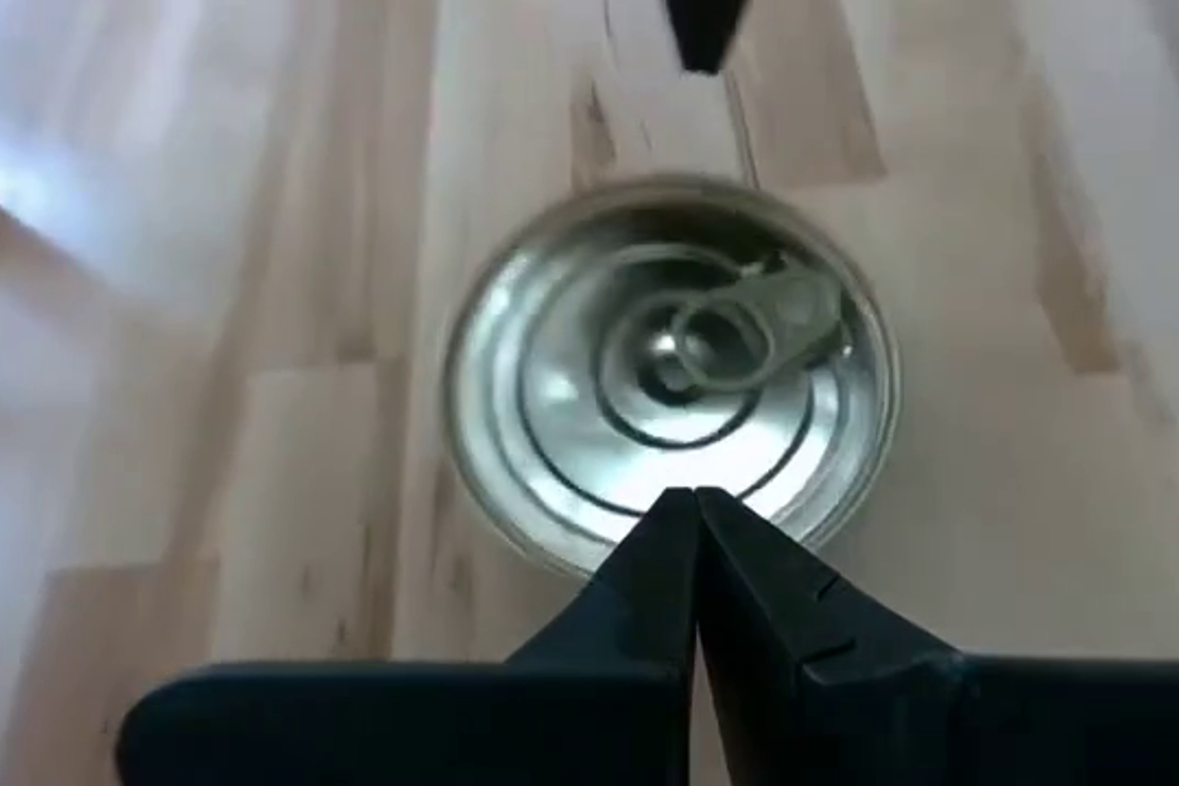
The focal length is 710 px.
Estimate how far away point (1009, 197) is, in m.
0.191
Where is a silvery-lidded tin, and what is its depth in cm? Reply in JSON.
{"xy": [584, 429], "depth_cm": 14.3}
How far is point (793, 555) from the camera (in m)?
0.081
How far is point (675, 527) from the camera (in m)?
0.088
